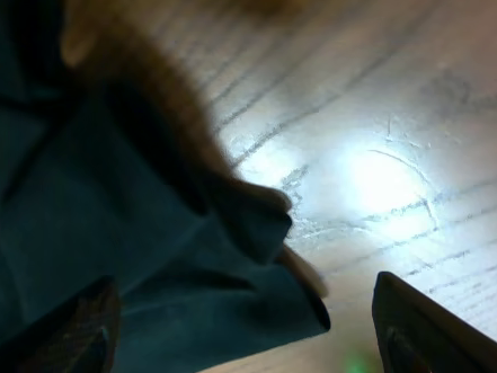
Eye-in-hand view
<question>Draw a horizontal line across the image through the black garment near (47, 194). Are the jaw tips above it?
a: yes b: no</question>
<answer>b</answer>
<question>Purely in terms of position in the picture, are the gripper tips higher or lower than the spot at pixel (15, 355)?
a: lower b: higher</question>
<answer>b</answer>
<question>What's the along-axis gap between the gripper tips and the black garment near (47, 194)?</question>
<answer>3.0cm</answer>
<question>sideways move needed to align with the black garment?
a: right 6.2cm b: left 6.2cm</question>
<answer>b</answer>
